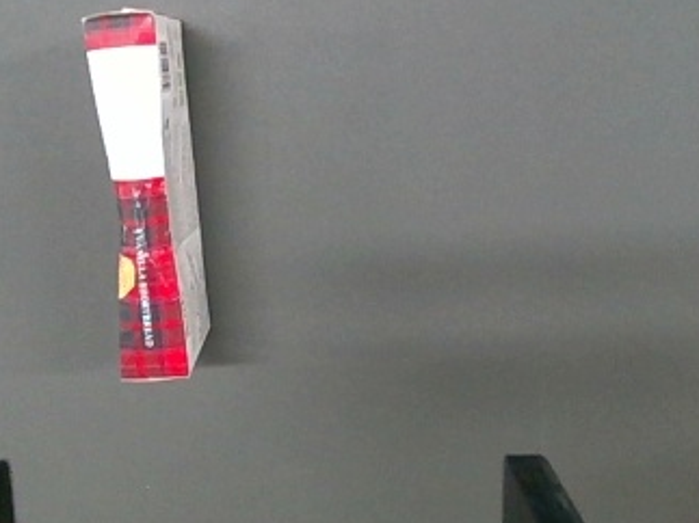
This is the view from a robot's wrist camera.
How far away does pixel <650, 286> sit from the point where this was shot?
about 22.1 inches
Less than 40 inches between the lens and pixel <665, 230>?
yes
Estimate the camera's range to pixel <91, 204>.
about 20.9 inches
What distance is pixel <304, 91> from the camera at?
about 20.4 inches
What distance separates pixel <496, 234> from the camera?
about 21.5 inches
